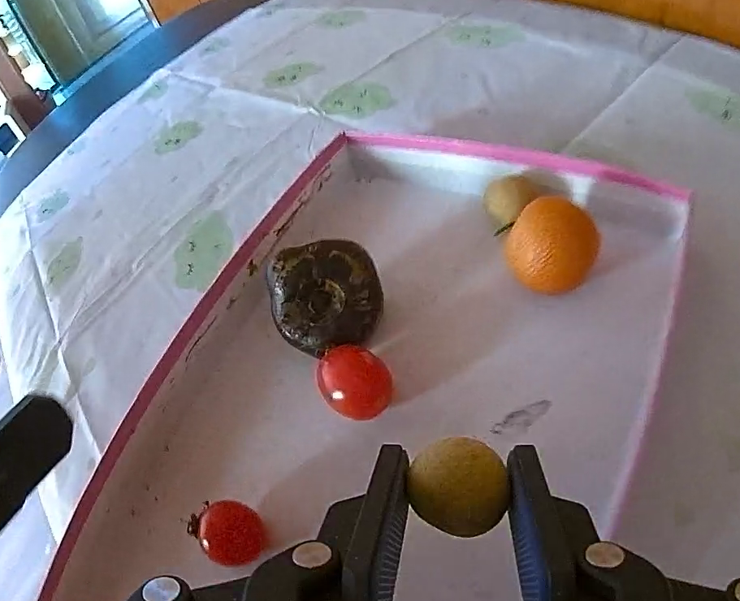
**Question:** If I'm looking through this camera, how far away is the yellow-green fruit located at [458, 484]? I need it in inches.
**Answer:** Roughly 3.9 in

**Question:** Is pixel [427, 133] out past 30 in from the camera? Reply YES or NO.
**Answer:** NO

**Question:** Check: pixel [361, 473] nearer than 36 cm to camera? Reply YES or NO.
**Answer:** YES

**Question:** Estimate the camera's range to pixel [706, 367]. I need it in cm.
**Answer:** Roughly 16.2 cm

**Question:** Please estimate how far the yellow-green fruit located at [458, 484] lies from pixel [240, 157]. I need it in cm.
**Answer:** Roughly 31.1 cm

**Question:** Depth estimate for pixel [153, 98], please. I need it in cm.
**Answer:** Roughly 51.5 cm

